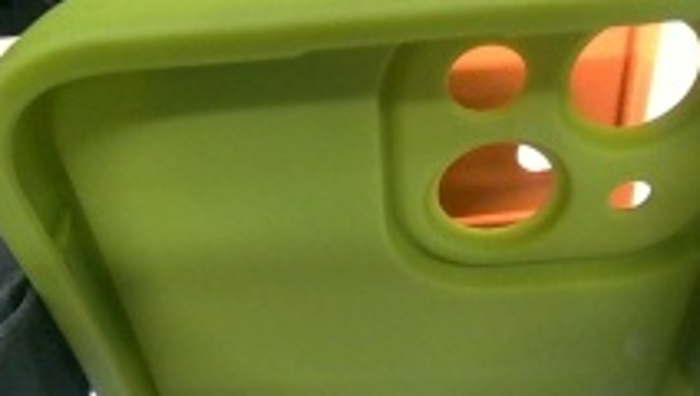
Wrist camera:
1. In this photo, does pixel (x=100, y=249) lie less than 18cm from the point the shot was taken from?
Yes
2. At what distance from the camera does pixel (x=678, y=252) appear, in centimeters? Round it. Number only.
8
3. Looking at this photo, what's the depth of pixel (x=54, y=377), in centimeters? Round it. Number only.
8
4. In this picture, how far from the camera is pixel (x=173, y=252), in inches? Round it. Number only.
3
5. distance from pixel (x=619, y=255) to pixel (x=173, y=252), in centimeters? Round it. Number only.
5
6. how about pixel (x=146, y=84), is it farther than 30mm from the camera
Yes
